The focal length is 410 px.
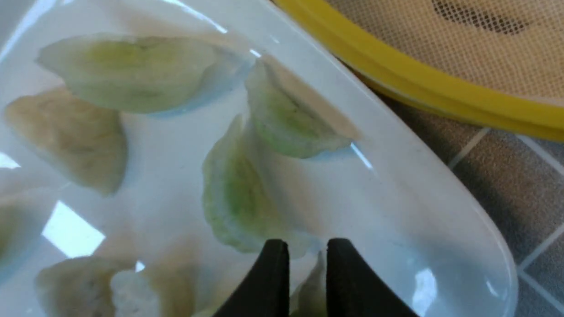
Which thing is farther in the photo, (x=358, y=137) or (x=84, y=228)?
(x=84, y=228)

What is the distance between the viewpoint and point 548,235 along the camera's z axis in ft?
0.536

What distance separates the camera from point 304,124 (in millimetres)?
166

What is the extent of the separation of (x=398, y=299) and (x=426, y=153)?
7.6cm

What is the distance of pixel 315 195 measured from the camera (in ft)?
0.575

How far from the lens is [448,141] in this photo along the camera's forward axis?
0.168 metres

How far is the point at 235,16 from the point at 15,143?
12.2cm

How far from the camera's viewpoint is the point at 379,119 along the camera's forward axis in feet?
0.497

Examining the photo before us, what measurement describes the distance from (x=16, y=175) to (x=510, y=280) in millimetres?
216

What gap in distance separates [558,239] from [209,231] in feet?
0.473

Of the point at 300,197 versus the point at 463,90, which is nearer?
the point at 463,90

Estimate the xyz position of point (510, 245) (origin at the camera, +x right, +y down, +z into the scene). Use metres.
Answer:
(0.092, 0.035, 0.166)

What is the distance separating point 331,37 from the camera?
110mm

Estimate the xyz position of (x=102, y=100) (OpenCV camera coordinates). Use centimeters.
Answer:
(-7.6, -2.4, 17.9)

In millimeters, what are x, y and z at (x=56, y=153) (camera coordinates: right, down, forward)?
(-91, -2, 172)

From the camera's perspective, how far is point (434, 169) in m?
0.147

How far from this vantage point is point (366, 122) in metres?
0.156

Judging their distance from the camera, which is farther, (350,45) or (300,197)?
(300,197)

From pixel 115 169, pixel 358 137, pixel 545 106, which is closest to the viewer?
pixel 545 106

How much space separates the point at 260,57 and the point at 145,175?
0.245 feet

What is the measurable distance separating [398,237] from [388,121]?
50 millimetres

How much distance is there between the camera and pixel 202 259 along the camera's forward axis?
18.4cm

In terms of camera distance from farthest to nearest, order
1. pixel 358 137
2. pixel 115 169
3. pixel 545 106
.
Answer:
pixel 115 169, pixel 358 137, pixel 545 106
